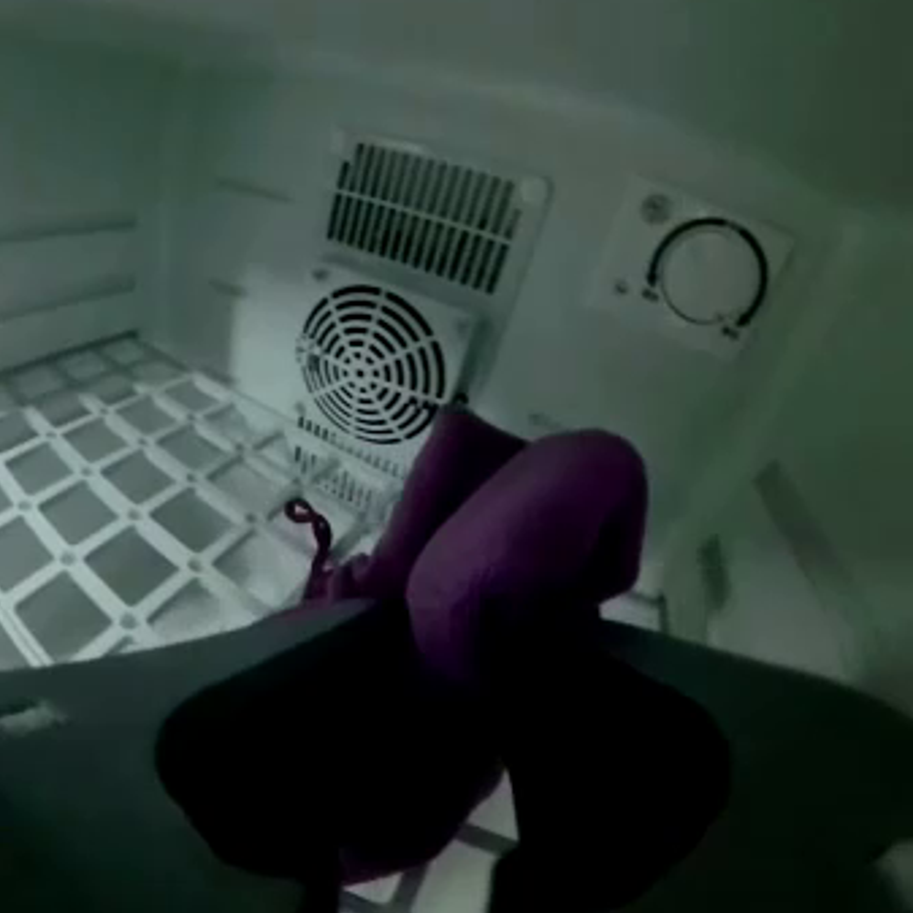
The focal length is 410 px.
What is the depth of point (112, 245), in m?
0.202
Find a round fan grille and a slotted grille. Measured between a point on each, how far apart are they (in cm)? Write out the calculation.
Round fan grille: at (372, 356), depth ≈ 18.3 cm
Slotted grille: at (437, 218), depth ≈ 15.5 cm
Gap across the image ≈ 6.1 cm
Depth gap = 18.3 - 15.5 = 2.8 cm
Straight-line distance = sqrt(gap across the image^2 + depth gap^2) = sqrt(6.1^2 + 2.8^2) = 6.7 cm
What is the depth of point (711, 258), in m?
0.125
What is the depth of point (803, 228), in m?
0.106
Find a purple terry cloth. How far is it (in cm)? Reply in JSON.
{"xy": [529, 564], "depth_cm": 8.4}
